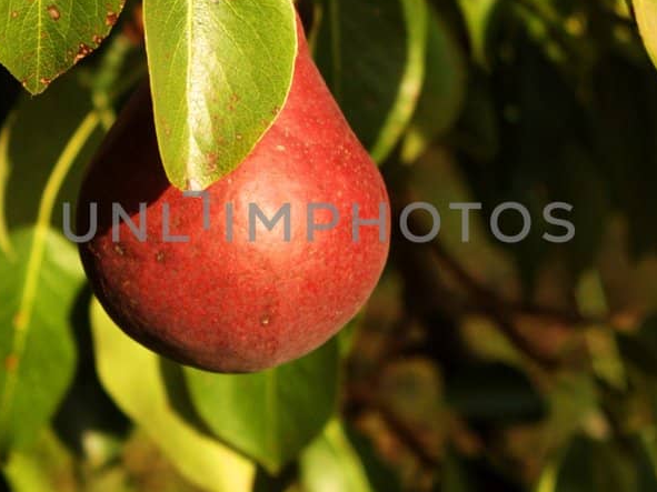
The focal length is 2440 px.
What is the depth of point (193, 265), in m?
0.517
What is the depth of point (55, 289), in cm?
69.2
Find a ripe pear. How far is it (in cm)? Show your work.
Location: (237, 234)
Edge pixels: (88, 274), (387, 196)
Span in the image = sqrt((387 - 88)^2 + (274 - 196)^2) = 309 px
Real span: about 6.6 cm
Distance from the camera = focal length * real span / span in the image = 2440 * 6.6 / 309 = 52.1 cm
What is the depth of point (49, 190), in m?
0.687
